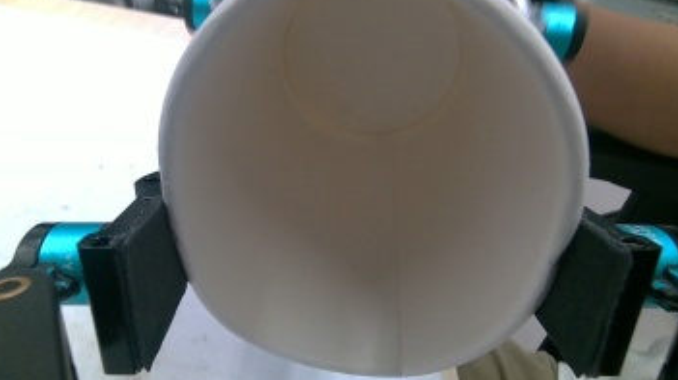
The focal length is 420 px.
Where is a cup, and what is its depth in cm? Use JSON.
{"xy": [369, 178], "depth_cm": 13.6}
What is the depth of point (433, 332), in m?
0.095
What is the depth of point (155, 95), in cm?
37.2
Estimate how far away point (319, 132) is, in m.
0.141
